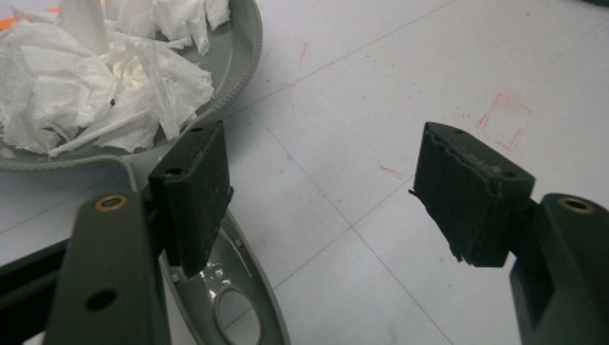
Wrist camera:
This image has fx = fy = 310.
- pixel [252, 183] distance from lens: 163mm.
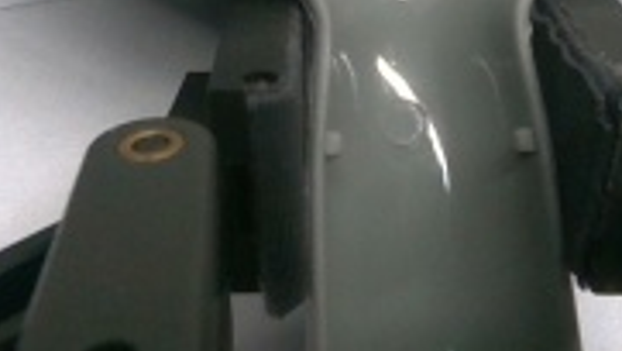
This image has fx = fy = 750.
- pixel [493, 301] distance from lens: 82mm.
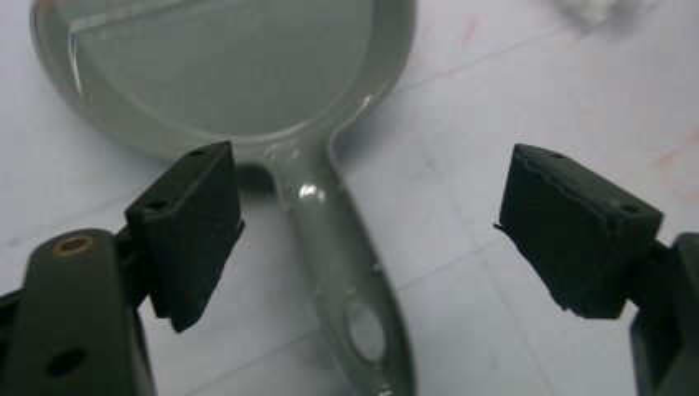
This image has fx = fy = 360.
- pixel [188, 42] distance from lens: 190mm.
